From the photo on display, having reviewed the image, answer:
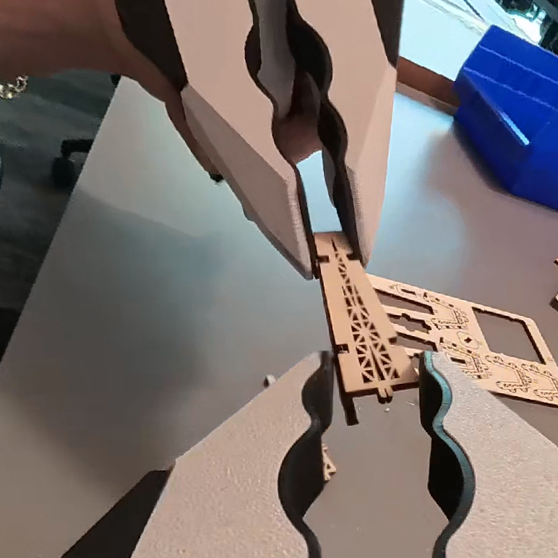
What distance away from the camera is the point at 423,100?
760 millimetres

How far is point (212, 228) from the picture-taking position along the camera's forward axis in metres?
0.37

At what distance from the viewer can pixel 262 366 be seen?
286mm

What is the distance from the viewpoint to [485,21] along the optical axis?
1297 millimetres

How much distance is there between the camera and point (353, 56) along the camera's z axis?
196mm

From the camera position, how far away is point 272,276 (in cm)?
35.0
